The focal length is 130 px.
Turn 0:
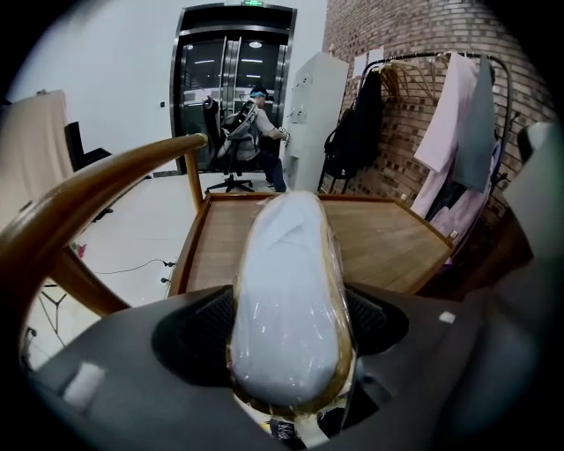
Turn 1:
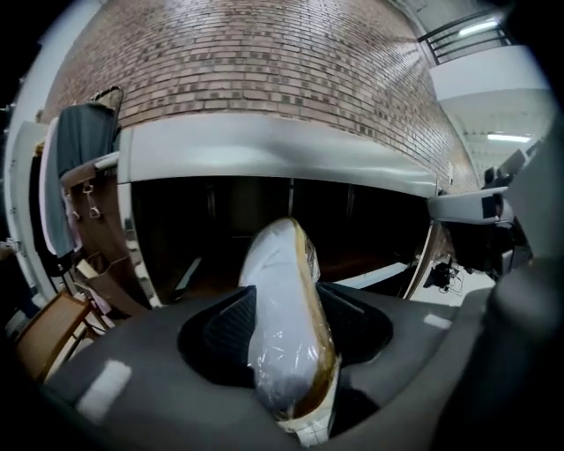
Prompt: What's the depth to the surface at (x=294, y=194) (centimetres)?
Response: The depth is 63.3 centimeters.

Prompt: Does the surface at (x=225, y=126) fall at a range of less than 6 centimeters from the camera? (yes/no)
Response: No.

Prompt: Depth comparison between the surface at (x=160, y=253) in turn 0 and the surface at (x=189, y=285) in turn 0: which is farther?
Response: It's the surface at (x=160, y=253) in turn 0.

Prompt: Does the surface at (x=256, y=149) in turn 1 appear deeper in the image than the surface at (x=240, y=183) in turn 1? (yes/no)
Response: No.

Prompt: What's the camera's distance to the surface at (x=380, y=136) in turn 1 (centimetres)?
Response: 74.2 centimeters or so.

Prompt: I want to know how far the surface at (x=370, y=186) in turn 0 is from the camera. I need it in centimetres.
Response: Somewhere near 110.9 centimeters.

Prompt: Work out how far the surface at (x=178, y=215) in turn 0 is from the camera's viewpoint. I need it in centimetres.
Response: Estimated at 127.8 centimeters.

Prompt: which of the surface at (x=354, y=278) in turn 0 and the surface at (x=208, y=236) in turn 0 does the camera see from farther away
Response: The surface at (x=208, y=236) in turn 0, it's more distant.

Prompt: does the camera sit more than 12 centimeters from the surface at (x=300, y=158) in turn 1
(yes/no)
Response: Yes.

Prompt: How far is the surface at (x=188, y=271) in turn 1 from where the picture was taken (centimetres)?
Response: The depth is 30.2 centimeters.

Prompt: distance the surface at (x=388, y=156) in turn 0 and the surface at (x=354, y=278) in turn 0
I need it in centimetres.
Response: Estimated: 122.0 centimeters.

